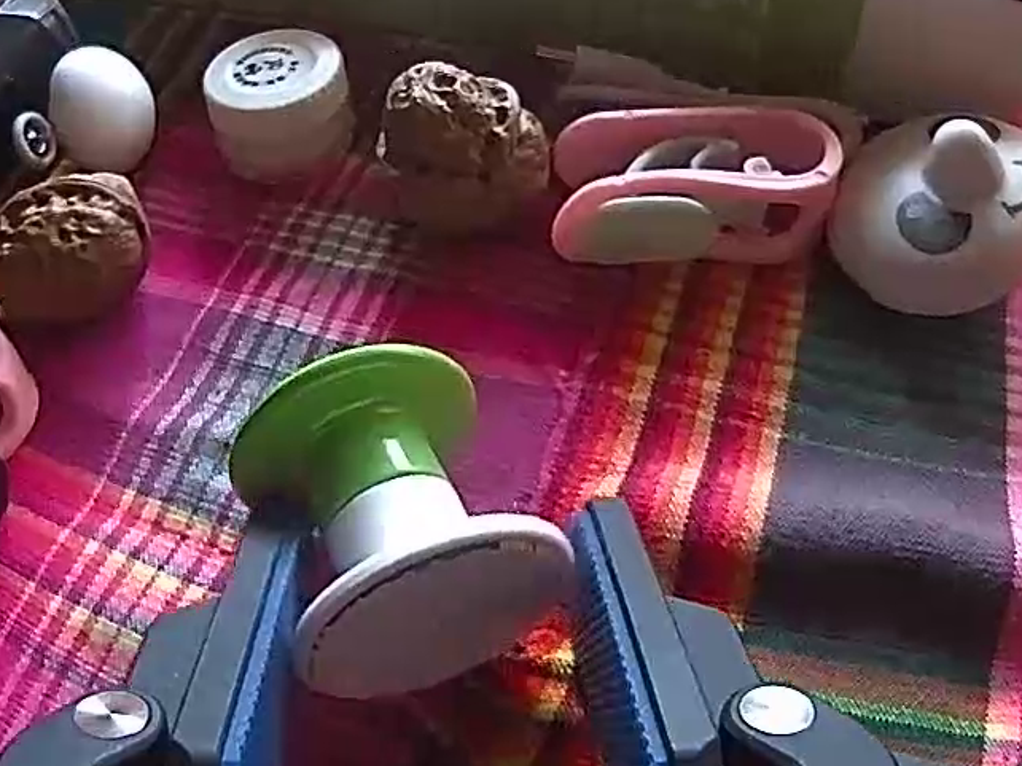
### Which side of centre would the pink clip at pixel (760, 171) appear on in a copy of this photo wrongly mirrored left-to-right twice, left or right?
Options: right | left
right

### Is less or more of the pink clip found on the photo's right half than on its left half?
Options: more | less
more

